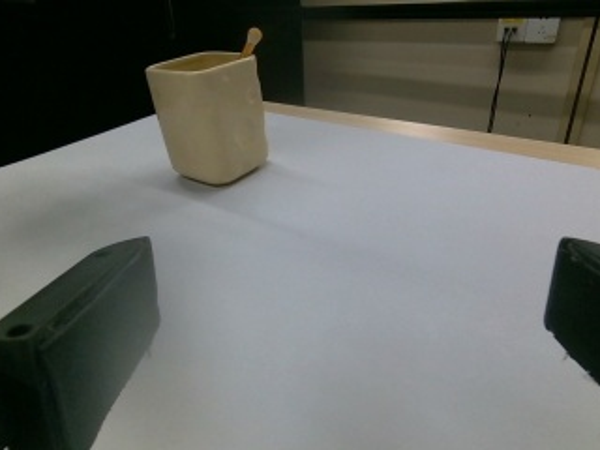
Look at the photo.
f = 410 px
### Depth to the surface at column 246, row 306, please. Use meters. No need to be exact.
0.26

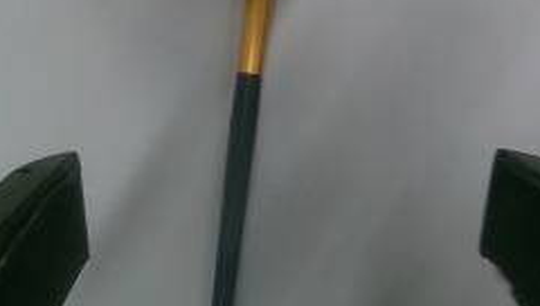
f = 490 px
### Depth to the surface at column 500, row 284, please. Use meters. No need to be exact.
0.16

